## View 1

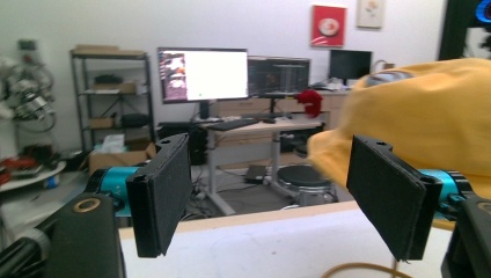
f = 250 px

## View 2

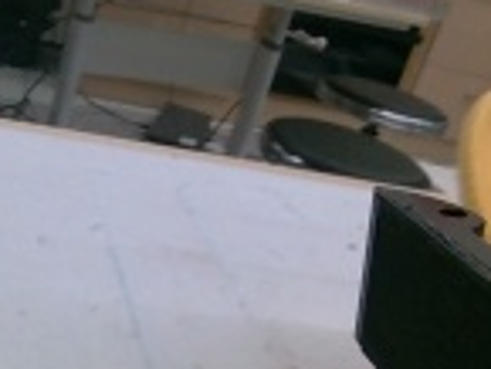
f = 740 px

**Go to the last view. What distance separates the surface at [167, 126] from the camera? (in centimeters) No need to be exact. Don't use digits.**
two hundred fifty-five centimetres

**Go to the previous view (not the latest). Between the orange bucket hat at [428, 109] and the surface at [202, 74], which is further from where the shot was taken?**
the surface at [202, 74]

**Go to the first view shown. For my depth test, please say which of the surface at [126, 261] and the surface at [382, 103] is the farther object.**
the surface at [126, 261]

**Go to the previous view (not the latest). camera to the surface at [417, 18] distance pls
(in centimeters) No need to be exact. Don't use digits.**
three hundred sixty-eight centimetres

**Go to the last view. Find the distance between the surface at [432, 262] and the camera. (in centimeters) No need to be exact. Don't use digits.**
ten centimetres

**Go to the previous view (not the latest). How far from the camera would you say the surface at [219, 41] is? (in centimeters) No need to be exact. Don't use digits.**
three hundred ten centimetres

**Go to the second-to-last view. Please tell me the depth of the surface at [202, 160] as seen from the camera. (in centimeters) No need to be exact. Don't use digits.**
two hundred eighty-six centimetres

